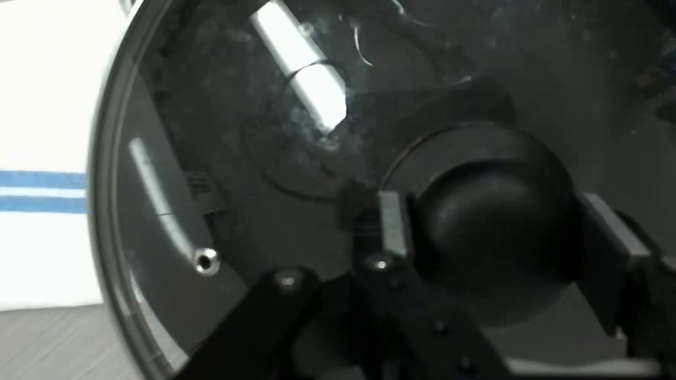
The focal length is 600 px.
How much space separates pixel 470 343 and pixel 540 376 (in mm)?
13

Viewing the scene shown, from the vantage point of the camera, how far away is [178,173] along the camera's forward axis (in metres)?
0.217

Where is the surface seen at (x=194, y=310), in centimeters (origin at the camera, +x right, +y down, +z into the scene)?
(-5.2, 4.4, 22.5)

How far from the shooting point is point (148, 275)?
22.4 cm

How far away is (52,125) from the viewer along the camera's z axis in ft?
1.154

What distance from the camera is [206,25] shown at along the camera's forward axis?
0.208 m

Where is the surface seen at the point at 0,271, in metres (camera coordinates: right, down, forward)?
(-0.207, 0.050, 0.384)

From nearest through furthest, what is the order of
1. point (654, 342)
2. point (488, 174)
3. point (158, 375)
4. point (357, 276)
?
point (654, 342), point (357, 276), point (488, 174), point (158, 375)

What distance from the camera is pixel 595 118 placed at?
0.667 ft

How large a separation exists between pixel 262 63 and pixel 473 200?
95 millimetres

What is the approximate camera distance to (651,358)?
10.1cm

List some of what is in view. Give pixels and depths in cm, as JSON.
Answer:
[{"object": "lid", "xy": [453, 53], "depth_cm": 20.3}]

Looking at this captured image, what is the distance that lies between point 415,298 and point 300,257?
0.368ft

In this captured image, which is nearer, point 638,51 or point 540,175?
point 540,175

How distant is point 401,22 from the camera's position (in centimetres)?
20.2

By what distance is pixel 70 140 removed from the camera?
352mm

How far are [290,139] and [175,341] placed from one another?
87mm

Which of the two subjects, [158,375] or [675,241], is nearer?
[675,241]
